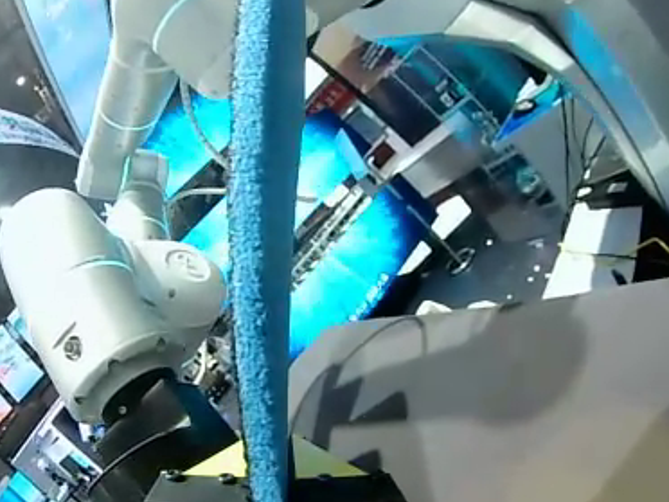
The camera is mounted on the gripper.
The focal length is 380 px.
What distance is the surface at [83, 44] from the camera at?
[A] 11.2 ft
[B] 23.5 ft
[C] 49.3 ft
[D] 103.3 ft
[A] 11.2 ft
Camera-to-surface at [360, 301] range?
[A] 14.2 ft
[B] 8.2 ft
[B] 8.2 ft
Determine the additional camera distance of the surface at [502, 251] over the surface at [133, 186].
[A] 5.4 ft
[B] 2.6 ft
[A] 5.4 ft
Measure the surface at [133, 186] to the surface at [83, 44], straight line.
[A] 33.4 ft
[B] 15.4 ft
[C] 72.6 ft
[B] 15.4 ft
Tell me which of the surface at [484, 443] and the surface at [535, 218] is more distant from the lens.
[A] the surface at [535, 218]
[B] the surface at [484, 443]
[A] the surface at [535, 218]
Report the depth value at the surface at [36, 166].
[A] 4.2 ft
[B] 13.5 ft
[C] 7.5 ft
[B] 13.5 ft
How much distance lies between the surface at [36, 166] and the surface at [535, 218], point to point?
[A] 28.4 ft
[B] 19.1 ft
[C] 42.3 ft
[B] 19.1 ft
